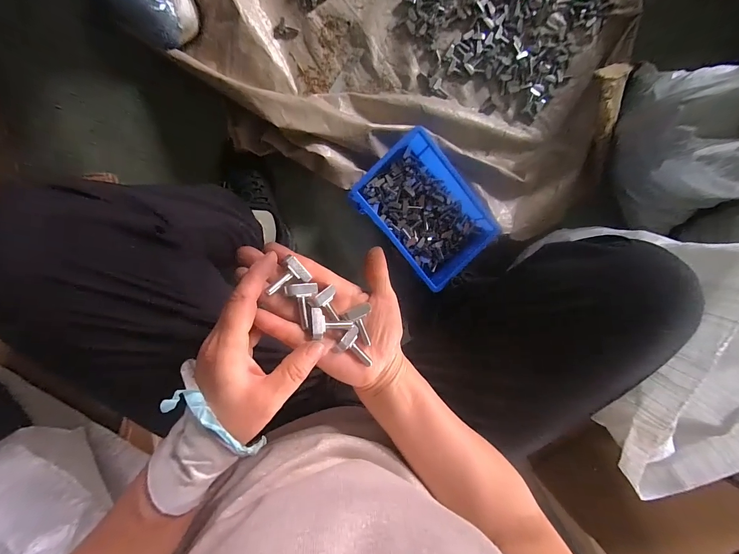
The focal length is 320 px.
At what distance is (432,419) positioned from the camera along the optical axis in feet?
0.934

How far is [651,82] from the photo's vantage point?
2.091 ft

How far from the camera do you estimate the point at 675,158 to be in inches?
20.47

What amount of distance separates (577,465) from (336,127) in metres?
0.751

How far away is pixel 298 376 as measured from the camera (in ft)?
0.747

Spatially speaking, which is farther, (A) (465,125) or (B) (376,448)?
(A) (465,125)

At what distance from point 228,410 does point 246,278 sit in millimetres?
87

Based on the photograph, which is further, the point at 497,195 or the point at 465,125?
the point at 497,195

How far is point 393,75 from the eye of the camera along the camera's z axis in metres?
0.631

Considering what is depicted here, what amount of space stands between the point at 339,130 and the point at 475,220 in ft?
0.991

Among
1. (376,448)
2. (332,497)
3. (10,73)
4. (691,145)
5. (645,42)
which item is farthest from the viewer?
(645,42)

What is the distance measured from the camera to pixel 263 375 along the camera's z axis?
0.228m

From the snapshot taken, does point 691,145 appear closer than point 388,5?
Yes

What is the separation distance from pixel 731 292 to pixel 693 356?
0.067 metres

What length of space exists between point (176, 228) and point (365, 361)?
0.783 ft

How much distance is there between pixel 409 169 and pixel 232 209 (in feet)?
1.106

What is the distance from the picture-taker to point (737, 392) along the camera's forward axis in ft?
1.244

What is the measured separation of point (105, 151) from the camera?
0.623 metres

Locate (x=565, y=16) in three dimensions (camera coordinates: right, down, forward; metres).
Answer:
(0.389, -0.517, 0.643)

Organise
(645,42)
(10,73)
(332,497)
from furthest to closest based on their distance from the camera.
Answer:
(645,42) > (10,73) > (332,497)

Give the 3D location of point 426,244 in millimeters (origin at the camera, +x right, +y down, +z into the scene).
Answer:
(111, -64, 635)

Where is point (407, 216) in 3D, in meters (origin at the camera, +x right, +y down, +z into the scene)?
(0.073, -0.116, 0.624)

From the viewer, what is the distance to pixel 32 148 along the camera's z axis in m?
0.618
